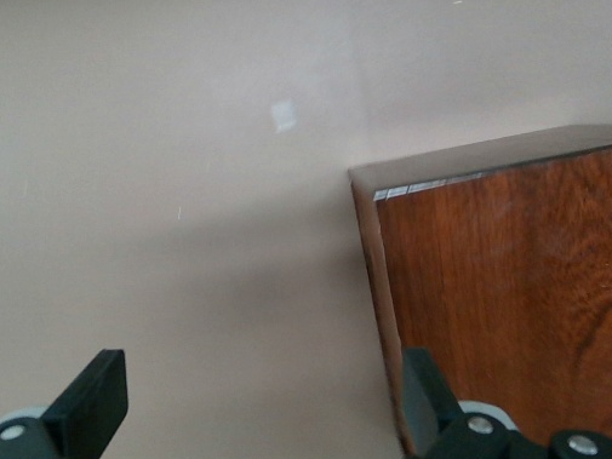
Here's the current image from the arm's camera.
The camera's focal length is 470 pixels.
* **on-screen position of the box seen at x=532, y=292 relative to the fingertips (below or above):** above
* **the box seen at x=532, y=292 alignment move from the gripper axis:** right 18 centimeters and down 3 centimeters
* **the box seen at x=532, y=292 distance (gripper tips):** 25 centimeters
